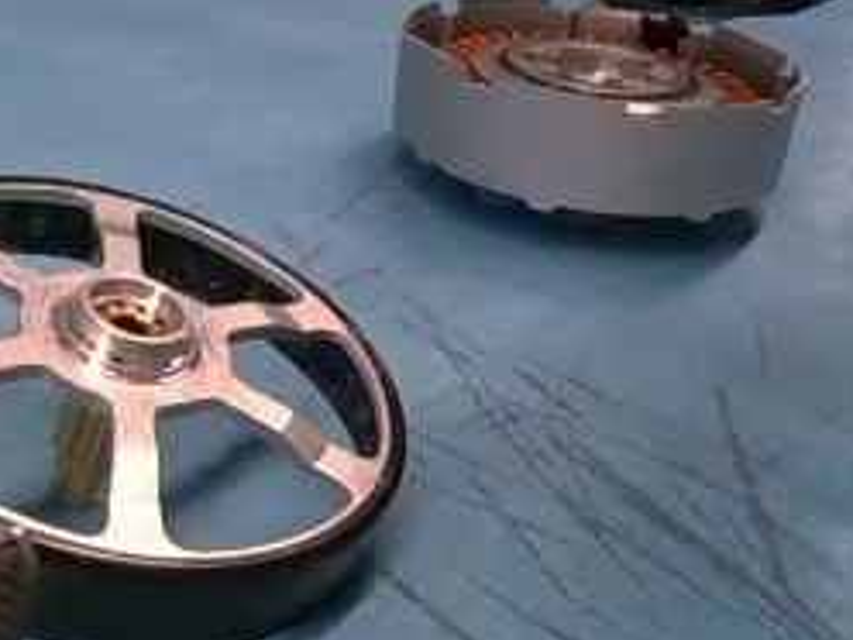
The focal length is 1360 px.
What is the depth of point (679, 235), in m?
0.308
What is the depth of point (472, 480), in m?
0.213
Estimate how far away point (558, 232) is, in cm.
30.3
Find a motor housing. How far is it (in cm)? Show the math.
Pixel: (600, 104)
Opposite edges: (396, 78), (785, 149)
Size in the image = √((785 − 396)² + (149 − 78)²) = 395 px
Actual size ≈ 8.8 cm
Depth = focal length × actual size ÷ size in the image = 1360 × 8.8 ÷ 395 = 30.3 cm
